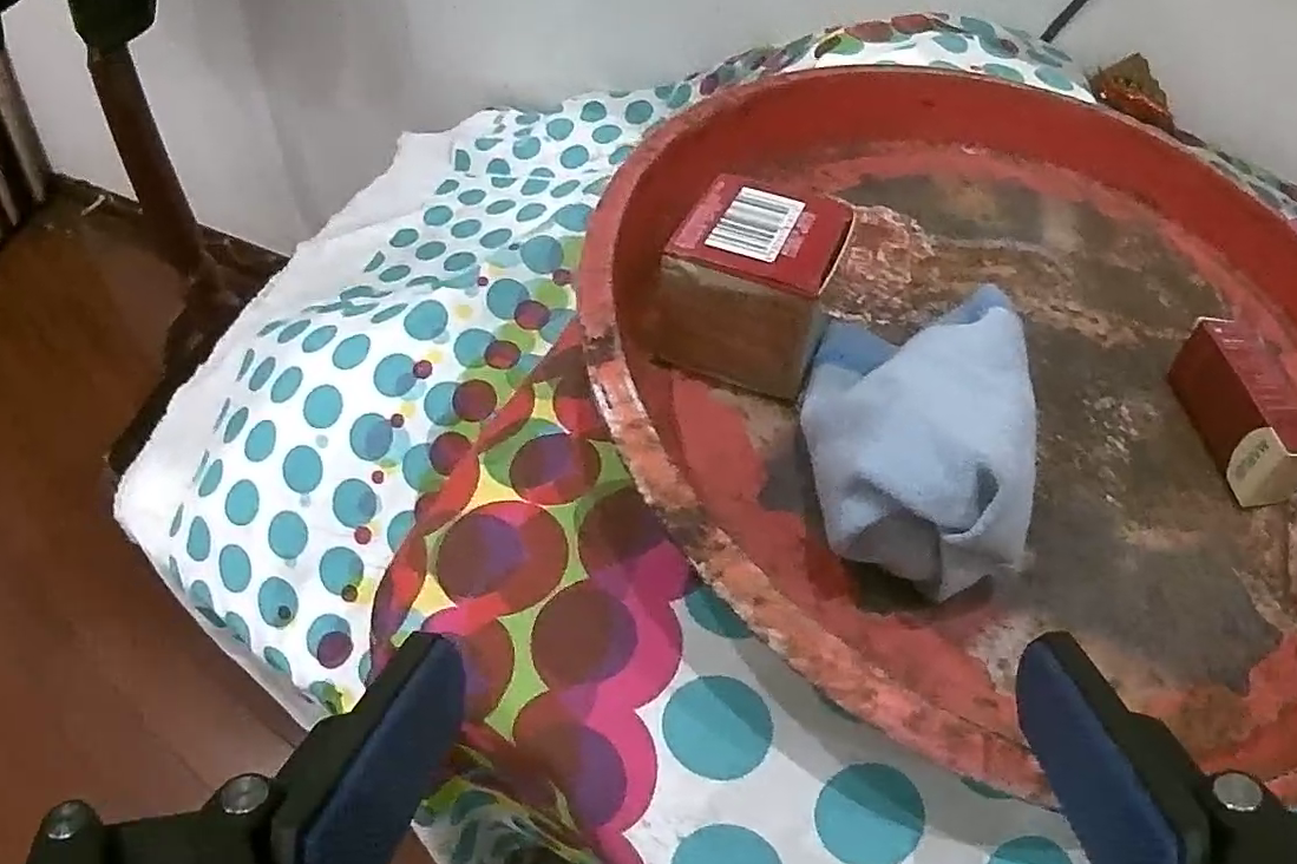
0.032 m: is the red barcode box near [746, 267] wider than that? Yes.
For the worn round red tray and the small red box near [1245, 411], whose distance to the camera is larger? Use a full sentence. Comparing the worn round red tray with the small red box near [1245, 411], the object at greater depth is the small red box.
